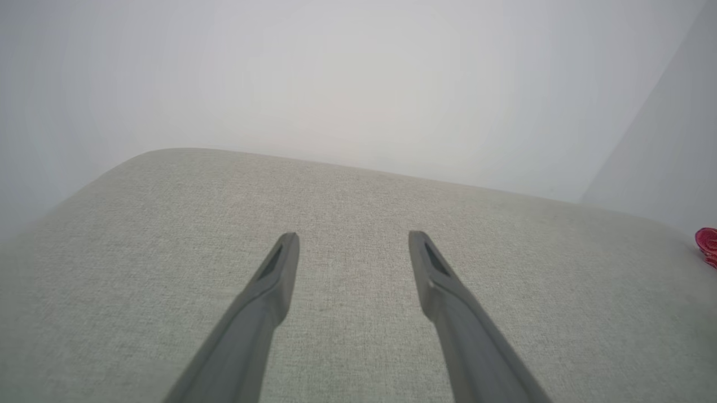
Question: Estimate depth: the spot at <535, 78>. Report lengths in centimeters.
Answer: 59.5 cm from the camera.

Question: Give me the depth of the spot at <136, 72>. Report lengths in centimeters.
Answer: Roughly 58.0 cm.

Question: Does the gap between the lens and the spot at <461, 256> exceed 49 cm?
Answer: no

